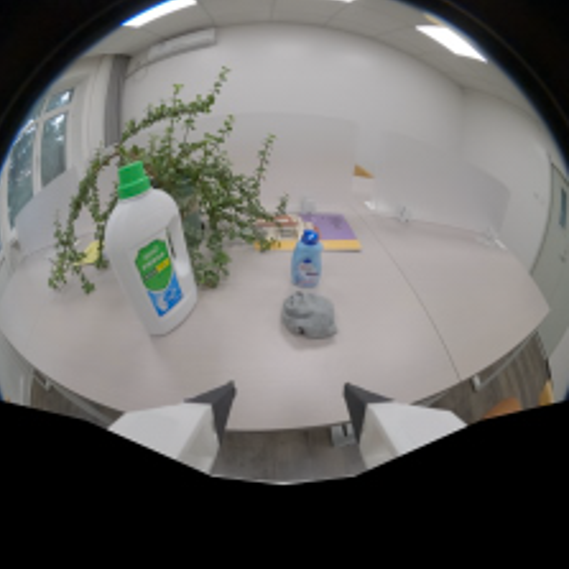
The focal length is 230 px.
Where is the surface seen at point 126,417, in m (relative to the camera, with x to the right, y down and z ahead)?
(-0.070, 0.059, 0.066)

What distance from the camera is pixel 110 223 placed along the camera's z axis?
0.197 metres

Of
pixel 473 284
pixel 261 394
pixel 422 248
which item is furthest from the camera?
pixel 422 248

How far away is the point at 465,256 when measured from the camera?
55.5cm

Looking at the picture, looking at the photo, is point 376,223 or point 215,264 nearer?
point 215,264

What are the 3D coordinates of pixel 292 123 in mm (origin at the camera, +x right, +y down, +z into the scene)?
(21, -422, 473)

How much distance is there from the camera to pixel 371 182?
3.520 ft

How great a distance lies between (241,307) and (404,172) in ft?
2.121

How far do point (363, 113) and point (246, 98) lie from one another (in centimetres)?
91.6

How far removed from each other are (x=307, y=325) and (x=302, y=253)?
0.122 m

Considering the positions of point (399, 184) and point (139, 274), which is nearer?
point (139, 274)

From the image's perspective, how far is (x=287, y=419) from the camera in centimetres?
23.8

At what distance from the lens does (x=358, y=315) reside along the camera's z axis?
0.370 m

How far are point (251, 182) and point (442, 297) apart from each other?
0.488 meters

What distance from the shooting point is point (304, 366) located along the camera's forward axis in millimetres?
297

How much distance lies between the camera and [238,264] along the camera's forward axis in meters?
0.466

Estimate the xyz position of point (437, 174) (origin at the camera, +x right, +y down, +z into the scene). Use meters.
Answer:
(0.544, -0.390, 0.575)

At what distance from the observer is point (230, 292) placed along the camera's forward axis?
403 mm

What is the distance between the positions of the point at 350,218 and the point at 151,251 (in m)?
0.587

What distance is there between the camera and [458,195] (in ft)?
2.037

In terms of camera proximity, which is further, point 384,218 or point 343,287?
point 384,218

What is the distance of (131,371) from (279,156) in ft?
1.949

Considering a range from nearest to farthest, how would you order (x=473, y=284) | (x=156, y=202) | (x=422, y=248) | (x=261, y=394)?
(x=156, y=202), (x=261, y=394), (x=473, y=284), (x=422, y=248)
